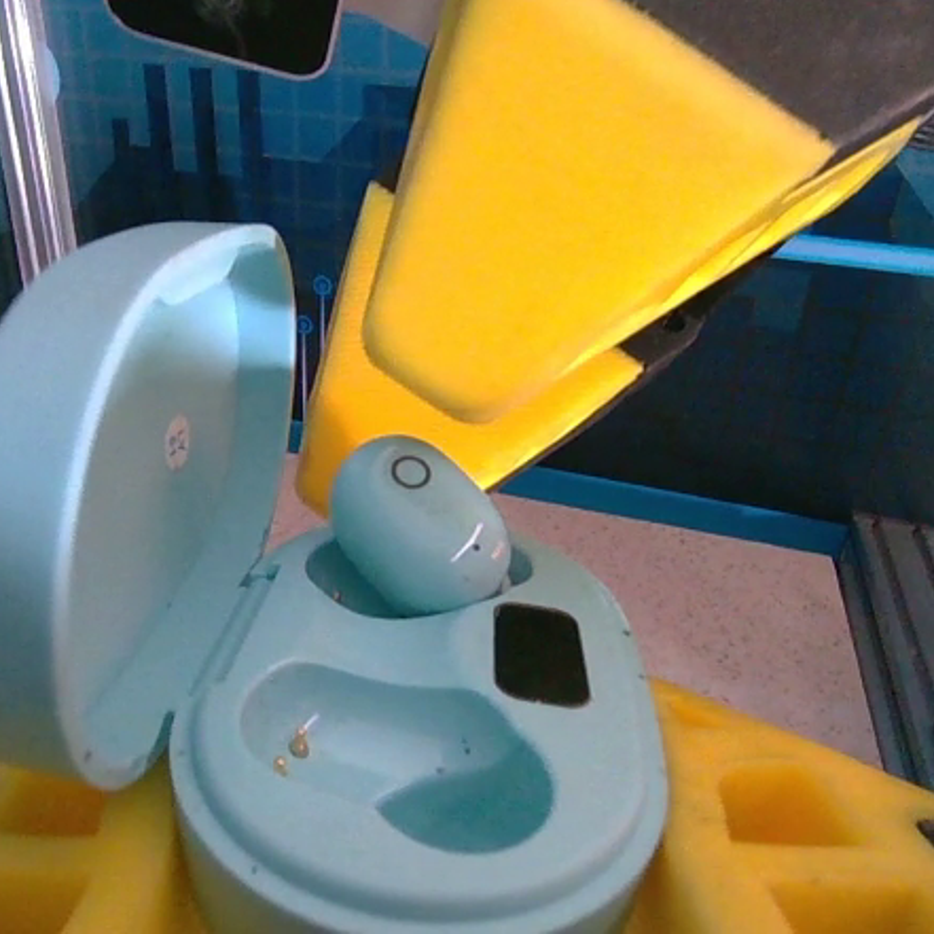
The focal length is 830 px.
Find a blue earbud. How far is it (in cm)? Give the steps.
Pixel: (420, 530)
Endpoints: (347, 459), (485, 596)
Size in pixels = sqrt((485 - 347)^2 + (596 - 459)^2) = 194 px
True size: about 2.0 cm
Distance from the camera = focal length * true size / size in pixels = 830 * 2.0 / 194 = 8.6 cm
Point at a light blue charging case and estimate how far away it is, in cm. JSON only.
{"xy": [447, 769], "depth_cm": 6.6}
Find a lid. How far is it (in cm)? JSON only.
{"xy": [119, 445], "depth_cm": 6.8}
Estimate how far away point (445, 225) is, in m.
0.073
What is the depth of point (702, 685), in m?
0.484
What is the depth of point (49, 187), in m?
0.732
